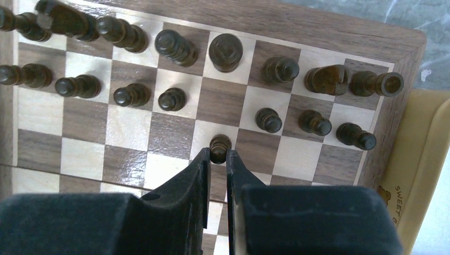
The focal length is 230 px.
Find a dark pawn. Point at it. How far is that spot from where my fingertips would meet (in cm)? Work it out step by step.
Where the fingertips would meet: pixel (220, 155), depth ≈ 14.9 cm
Dark pawn: pixel (219, 144), depth ≈ 15.3 cm
Forward = object depth − fingertip depth = 15.3 − 14.9 = 0.4 cm
Right of the fingertips ≈ 0.0 cm
Down from the fingertips ≈ -0.7 cm
Total distance = √(forward² + right² + down²) = √(0.4² + 0.0² + (-0.7)²) = 0.8 cm
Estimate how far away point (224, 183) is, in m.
0.170
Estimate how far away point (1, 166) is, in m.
0.167
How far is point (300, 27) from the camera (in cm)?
14.9
